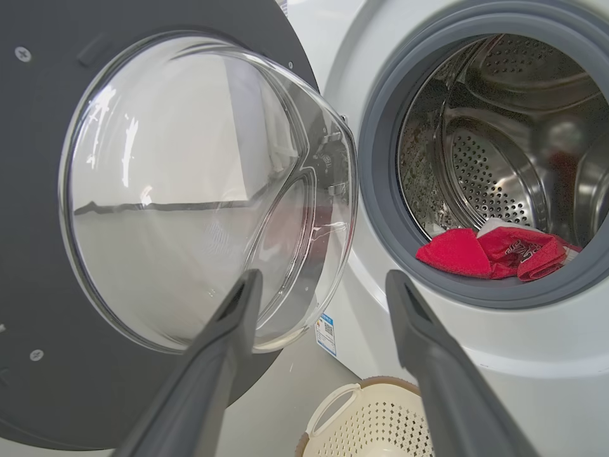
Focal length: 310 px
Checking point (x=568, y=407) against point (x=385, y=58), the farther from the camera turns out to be point (x=385, y=58).
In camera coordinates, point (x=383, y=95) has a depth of 41 centimeters.
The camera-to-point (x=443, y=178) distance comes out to 77 centimeters.
